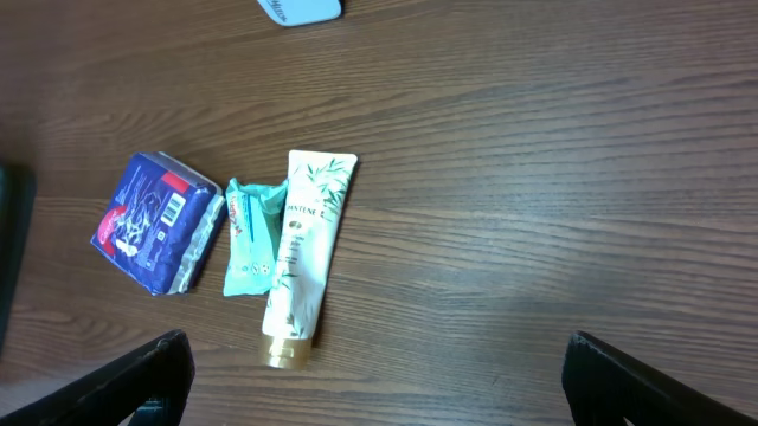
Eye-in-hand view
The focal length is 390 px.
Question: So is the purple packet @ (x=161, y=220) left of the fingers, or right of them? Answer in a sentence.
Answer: Relative to the end effector, the purple packet @ (x=161, y=220) falls on the left.

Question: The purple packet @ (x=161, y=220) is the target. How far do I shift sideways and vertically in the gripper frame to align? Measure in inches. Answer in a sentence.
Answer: In the end effector's frame, pointing the fingers straight at the purple packet @ (x=161, y=220) calls for a shift of 9.0 inches to the left and 4.2 inches down.

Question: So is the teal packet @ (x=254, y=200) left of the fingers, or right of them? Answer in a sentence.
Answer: Relative to the end effector, the teal packet @ (x=254, y=200) falls on the left.

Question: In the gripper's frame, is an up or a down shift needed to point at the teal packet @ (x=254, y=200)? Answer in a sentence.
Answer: To aim directly at the teal packet @ (x=254, y=200), the end effector must shift, in its own frame, down.

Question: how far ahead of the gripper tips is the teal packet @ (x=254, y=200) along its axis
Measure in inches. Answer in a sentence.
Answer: Projected onto the approach axis, the distance from the fingertips to the teal packet @ (x=254, y=200) comes to 11.5 inches.

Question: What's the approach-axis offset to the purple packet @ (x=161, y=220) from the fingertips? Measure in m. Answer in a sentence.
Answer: The along-axis distance from the fingertips to the purple packet @ (x=161, y=220) works out to 0.292 metres.

